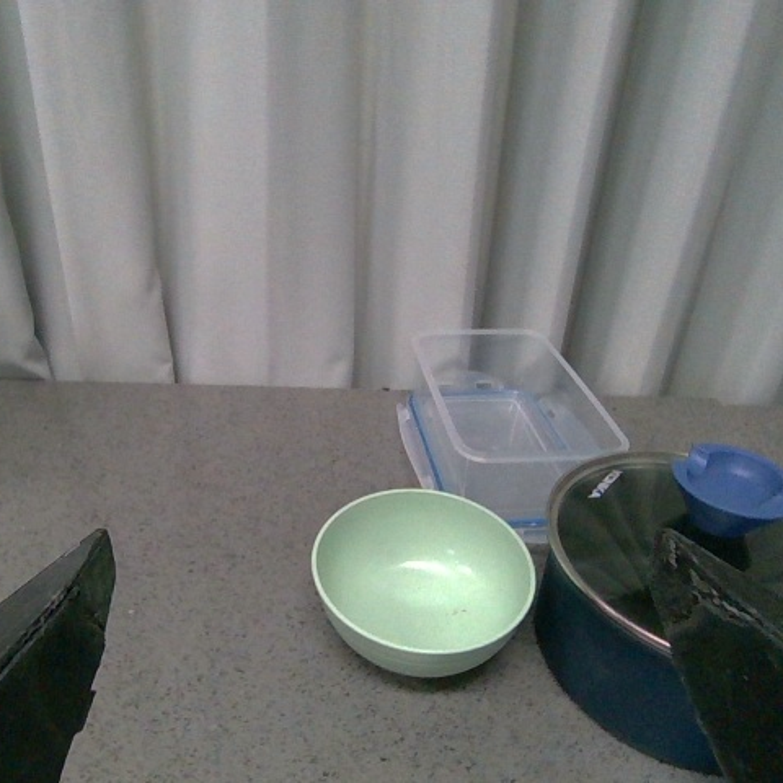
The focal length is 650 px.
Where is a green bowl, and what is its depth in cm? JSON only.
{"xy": [424, 578], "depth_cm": 44.1}
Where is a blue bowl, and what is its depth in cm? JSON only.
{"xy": [736, 490], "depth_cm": 33.1}
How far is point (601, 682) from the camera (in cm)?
34.7
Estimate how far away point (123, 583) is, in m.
0.457
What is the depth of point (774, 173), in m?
0.584
